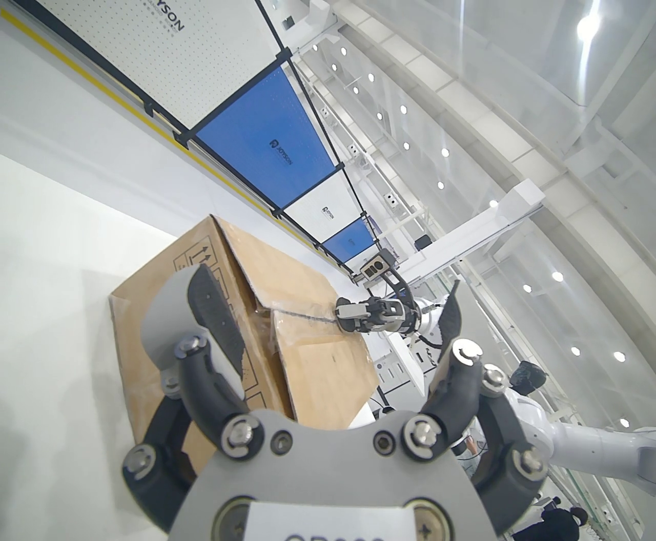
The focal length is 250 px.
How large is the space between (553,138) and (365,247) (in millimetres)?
3918

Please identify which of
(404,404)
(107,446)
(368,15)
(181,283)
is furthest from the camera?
(368,15)

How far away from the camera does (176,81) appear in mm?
1649

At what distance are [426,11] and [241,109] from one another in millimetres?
5067

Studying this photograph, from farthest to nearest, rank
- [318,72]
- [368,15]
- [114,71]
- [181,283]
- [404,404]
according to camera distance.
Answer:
1. [318,72]
2. [368,15]
3. [404,404]
4. [114,71]
5. [181,283]

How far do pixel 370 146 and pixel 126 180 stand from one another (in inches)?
262.70

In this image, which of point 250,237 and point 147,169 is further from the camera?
point 147,169

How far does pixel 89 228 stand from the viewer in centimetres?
28.6

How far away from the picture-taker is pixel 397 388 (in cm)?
274.3

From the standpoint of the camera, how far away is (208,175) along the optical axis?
2.114 meters

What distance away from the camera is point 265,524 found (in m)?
0.043

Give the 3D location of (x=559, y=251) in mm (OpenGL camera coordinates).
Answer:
(4532, 387, -4677)

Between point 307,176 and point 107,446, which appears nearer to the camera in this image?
point 107,446

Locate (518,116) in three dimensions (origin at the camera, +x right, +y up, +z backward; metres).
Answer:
(3.498, 2.924, -4.380)

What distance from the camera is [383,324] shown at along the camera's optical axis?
41.4 cm

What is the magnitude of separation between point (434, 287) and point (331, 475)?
7080mm

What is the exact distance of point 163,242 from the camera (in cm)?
38.8

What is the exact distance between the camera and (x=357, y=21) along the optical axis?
18.287ft

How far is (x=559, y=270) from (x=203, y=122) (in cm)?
654.8

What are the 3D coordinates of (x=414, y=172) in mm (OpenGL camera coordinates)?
(2285, 2758, -6818)

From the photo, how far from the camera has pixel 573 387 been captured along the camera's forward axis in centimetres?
513.8

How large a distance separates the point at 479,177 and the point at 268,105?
529.7 centimetres

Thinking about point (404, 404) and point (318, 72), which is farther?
point (318, 72)
